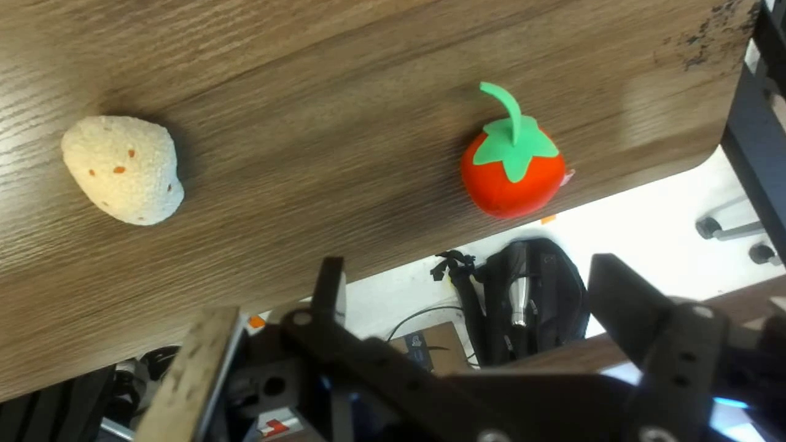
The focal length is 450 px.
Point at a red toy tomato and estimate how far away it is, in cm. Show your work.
Location: (513, 183)
Edges: (465, 188), (536, 121)
Size in the image = √((536 - 465)² + (188 - 121)²) = 98 px
True size ≈ 4.8 cm
Distance = focal length × true size / size in the image = 450 × 4.8 / 98 = 22.0 cm
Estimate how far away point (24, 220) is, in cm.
23.1
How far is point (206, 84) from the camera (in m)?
0.202
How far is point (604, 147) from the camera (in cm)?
27.2
